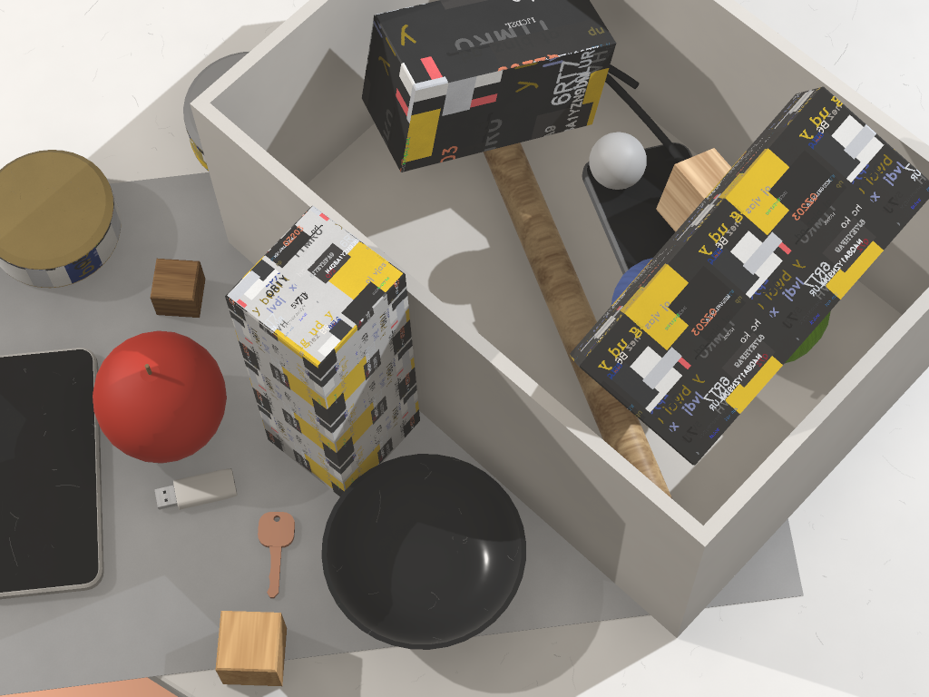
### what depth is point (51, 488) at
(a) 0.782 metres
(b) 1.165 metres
b

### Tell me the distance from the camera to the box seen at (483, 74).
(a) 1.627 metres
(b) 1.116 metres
b

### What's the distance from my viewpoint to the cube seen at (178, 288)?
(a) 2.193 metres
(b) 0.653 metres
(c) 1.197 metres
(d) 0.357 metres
c

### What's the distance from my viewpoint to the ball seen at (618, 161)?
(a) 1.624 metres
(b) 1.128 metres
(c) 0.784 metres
b

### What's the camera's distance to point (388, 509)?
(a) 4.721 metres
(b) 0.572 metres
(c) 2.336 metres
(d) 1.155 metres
d

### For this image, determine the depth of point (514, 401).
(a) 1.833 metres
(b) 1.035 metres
b

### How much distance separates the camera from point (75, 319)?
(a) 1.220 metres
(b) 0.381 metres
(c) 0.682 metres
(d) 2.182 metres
a

